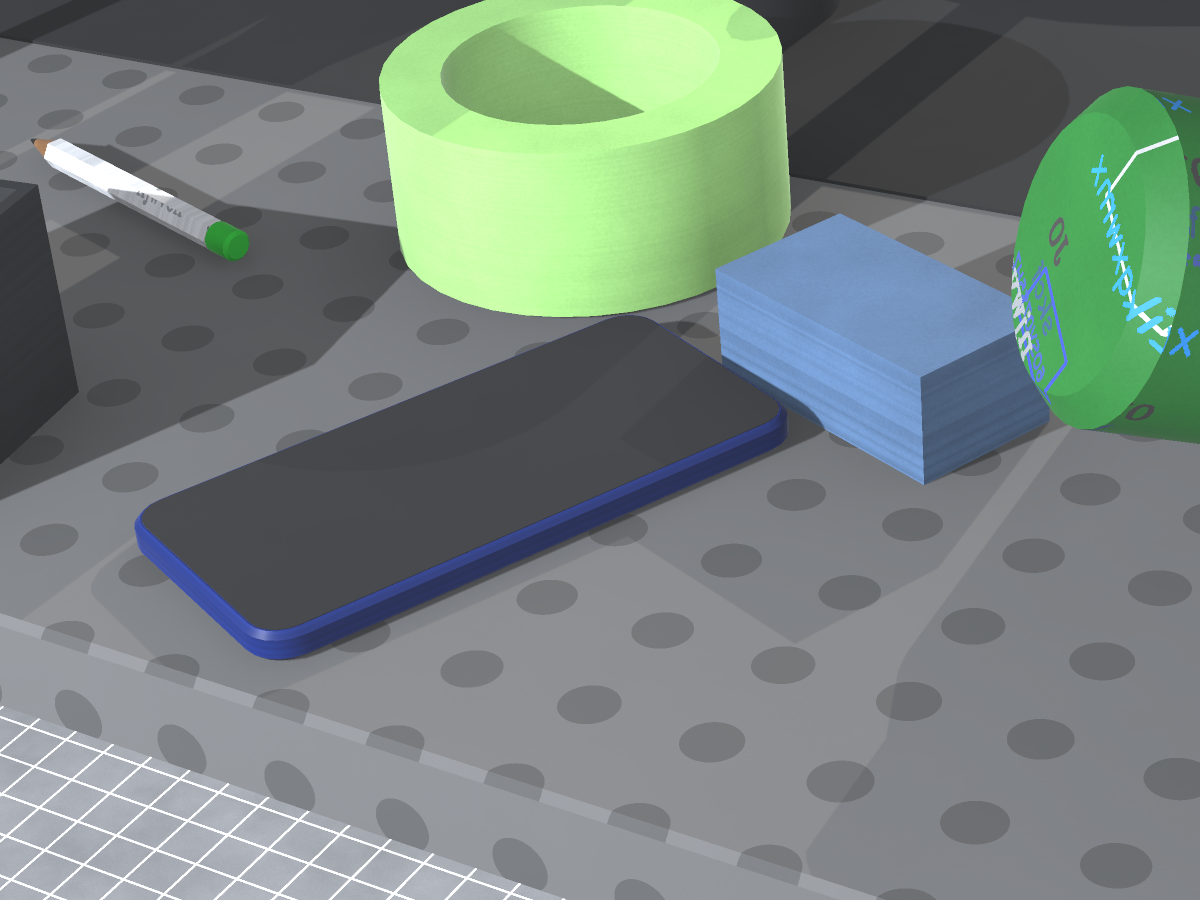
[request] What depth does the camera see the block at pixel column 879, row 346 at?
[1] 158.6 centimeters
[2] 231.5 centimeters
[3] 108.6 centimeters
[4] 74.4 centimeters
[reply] 4
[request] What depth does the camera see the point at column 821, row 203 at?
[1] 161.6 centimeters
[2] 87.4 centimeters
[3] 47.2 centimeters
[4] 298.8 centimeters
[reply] 2
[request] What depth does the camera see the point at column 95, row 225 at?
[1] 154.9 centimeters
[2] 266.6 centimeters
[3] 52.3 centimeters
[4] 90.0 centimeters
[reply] 4
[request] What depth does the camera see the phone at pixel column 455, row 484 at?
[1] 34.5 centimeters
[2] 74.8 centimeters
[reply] 2
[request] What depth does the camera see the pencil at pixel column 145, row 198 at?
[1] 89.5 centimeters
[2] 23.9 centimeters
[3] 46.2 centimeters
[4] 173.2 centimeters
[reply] 1
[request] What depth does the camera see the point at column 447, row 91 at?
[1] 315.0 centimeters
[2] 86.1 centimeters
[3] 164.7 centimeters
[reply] 2
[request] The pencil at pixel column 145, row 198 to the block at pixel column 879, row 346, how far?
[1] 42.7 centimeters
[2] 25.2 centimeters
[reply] 2
